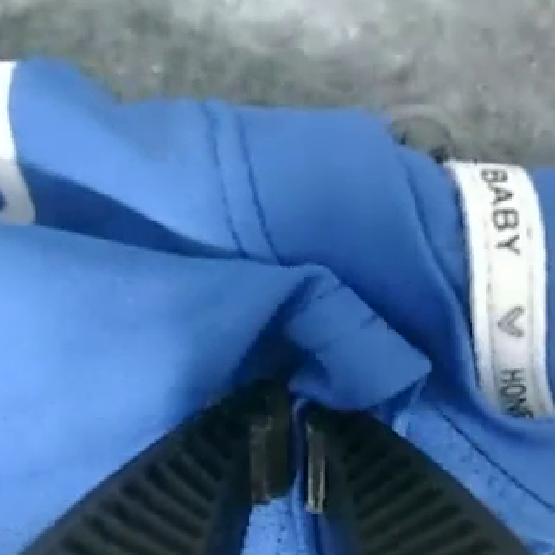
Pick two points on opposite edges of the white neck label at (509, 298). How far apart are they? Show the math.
True size ≈ 4.0 cm
Edges: (488, 164), (529, 416)
Size in pixels = √((529 − 488)² + (416 − 164)²) = 255 px
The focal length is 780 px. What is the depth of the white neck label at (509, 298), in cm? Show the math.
Depth = focal length × true size ÷ size in pixels = 780 × 4.0 ÷ 255 = 12.2 cm
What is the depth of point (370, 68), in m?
0.117
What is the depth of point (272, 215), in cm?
11.3
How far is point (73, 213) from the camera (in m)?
0.113
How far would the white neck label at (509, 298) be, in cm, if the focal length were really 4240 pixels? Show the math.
Depth = focal length × true size ÷ size in pixels = 4240 × 4.0 ÷ 255 = 66.5 cm
